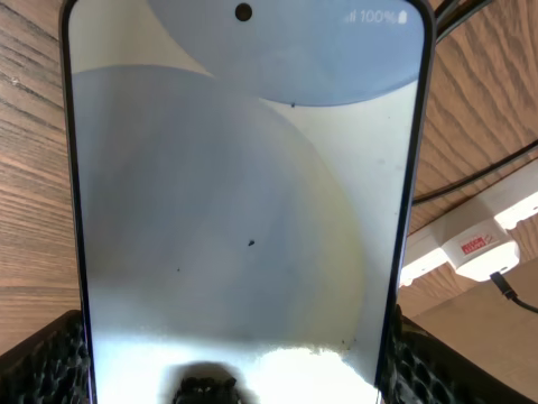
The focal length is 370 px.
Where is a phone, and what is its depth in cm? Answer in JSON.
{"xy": [247, 102], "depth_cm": 7.1}
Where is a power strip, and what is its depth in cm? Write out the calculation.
Pixel: (466, 240)
Opposite edges: (466, 202), (507, 270)
Apparent size = √((507 − 466)² + (270 − 202)²) = 79 px
Real size ≈ 6.6 cm
Distance from the camera = focal length × real size / apparent size = 370 × 6.6 / 79 = 30.9 cm
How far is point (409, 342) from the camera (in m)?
0.079
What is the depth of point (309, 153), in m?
0.073
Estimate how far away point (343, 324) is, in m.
0.085
